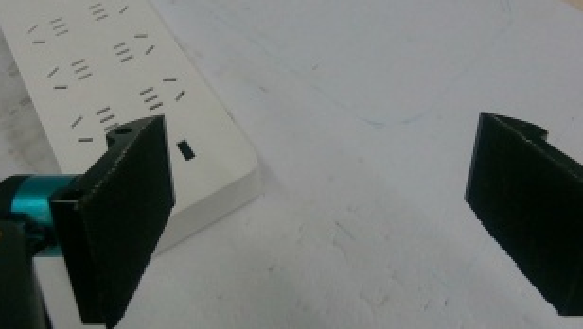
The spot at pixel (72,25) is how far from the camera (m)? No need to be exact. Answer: 0.25
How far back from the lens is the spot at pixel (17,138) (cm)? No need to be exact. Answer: 24
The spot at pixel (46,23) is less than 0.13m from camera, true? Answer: no
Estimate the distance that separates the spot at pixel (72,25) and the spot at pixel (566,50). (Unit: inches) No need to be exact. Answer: 13
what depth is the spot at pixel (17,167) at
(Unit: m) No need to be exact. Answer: 0.23
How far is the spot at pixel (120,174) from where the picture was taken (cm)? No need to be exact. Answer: 8
